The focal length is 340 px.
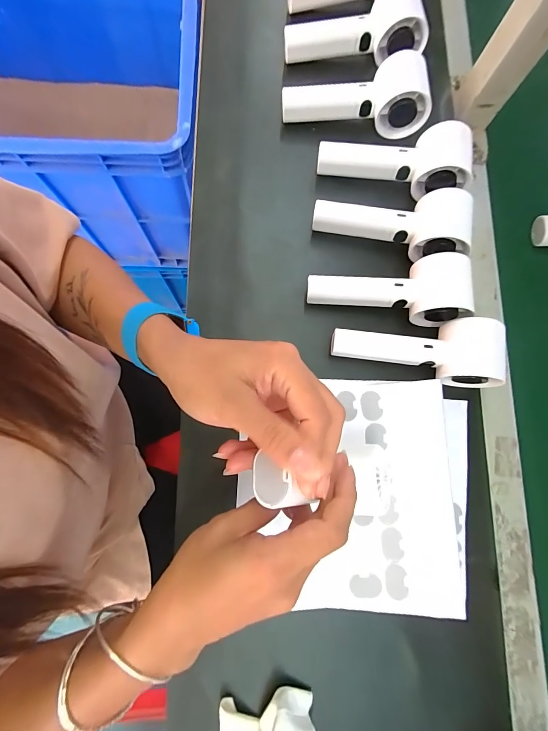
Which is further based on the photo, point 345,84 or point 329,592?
point 345,84

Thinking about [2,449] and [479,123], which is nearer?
[2,449]

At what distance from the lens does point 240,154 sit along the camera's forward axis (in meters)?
0.382

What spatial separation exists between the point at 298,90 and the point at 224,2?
0.195 meters

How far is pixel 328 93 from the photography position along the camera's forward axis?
1.187ft

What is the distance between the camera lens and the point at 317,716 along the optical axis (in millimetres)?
301

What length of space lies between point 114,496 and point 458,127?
54.3 cm

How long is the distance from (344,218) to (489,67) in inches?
8.23

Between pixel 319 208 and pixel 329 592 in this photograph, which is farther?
pixel 319 208

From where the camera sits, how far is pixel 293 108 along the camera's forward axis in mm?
367

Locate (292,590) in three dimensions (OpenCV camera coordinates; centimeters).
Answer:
(1.0, 11.9, 17.8)

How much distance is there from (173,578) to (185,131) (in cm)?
49.8

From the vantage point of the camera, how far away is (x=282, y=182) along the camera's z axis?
1.236 ft

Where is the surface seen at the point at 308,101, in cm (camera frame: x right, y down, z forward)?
(3.8, -28.6, 36.3)

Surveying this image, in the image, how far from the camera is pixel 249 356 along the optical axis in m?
0.183

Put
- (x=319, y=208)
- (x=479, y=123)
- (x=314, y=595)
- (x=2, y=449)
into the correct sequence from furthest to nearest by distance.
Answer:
(x=479, y=123) → (x=319, y=208) → (x=314, y=595) → (x=2, y=449)

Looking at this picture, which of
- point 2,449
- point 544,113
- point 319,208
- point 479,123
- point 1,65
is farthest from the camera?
point 1,65

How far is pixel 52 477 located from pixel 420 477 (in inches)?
11.87

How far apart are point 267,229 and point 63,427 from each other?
11.11 inches

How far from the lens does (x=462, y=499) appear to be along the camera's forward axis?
32.4 centimetres

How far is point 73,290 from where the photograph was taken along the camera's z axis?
0.263 metres

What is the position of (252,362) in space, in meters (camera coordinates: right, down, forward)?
(-0.012, -0.001, 0.181)

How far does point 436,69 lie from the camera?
406 mm
